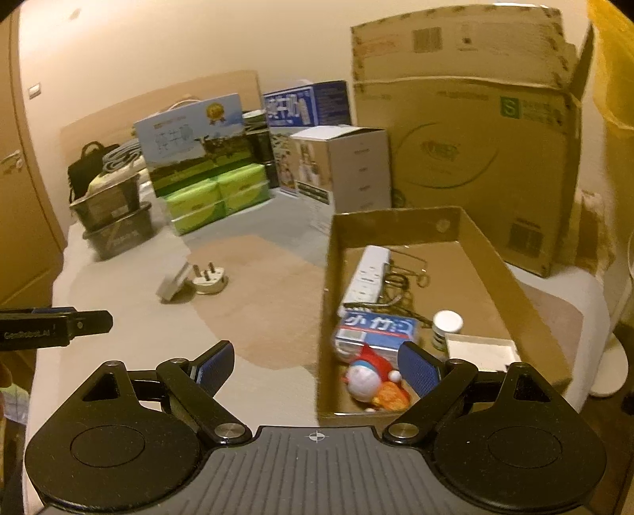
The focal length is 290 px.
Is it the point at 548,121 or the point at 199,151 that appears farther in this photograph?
the point at 199,151

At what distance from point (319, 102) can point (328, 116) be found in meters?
0.038

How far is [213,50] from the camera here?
4.656 ft

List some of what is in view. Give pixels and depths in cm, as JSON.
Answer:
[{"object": "red cap", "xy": [379, 362], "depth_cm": 24.5}, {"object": "shallow cardboard tray", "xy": [412, 230], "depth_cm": 45.5}, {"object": "flat white box", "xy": [482, 351], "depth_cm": 26.1}, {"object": "small white-capped jar", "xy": [447, 327], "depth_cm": 27.5}, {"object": "white power strip", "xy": [367, 277], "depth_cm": 38.7}]

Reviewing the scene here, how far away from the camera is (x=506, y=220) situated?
368mm

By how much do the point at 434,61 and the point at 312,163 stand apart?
0.873 feet

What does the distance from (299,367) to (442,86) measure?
42.8 centimetres

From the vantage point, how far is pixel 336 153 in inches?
17.16

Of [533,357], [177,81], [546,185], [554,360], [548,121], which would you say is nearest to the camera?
[554,360]

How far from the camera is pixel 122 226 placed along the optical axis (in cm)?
60.5

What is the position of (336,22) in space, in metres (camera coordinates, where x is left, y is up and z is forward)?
(-0.097, 1.192, 1.022)

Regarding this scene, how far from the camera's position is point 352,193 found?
487mm

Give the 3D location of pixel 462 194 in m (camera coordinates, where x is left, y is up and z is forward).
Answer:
(-0.229, 0.125, 0.413)

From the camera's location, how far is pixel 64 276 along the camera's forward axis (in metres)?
0.587

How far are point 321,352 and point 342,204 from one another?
0.999 ft

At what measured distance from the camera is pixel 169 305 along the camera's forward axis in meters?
0.426

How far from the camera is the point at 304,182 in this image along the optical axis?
1.739 ft

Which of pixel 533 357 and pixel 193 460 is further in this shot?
pixel 533 357
